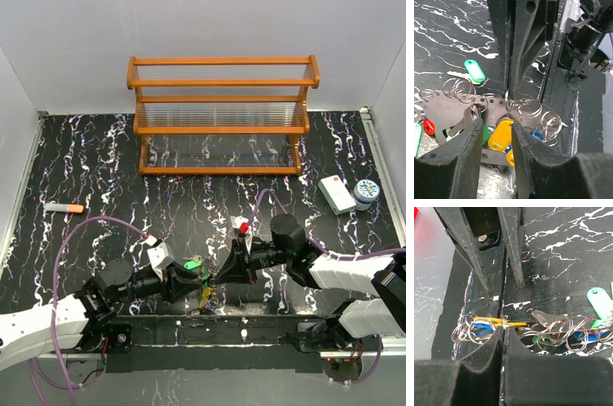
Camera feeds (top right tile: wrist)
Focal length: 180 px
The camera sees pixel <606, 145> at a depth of 30.7 cm.
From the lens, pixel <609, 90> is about 39.6 cm away.
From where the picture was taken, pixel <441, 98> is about 17.6 cm away.
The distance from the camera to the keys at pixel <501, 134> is 18.1 cm.
